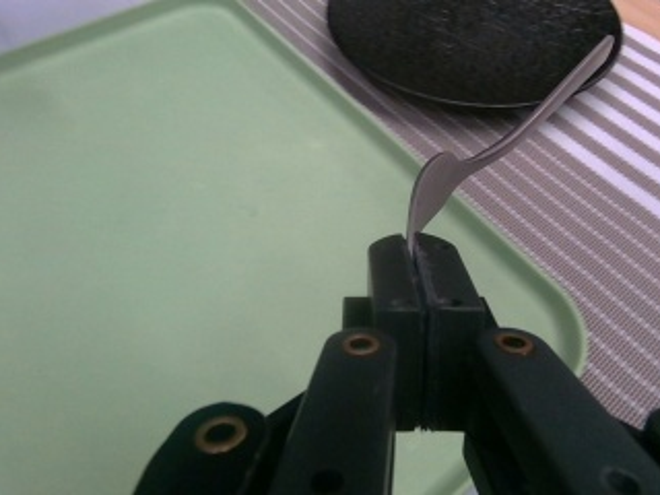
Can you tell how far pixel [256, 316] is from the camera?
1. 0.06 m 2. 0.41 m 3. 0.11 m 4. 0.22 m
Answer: 4.
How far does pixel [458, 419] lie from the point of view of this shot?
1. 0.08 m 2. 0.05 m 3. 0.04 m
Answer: 1.
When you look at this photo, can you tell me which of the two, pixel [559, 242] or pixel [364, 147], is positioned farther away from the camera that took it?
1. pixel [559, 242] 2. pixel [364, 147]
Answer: 2.
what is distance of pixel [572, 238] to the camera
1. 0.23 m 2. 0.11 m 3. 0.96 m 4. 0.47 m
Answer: 1.
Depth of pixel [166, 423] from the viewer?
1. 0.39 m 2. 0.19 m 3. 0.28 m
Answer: 2.
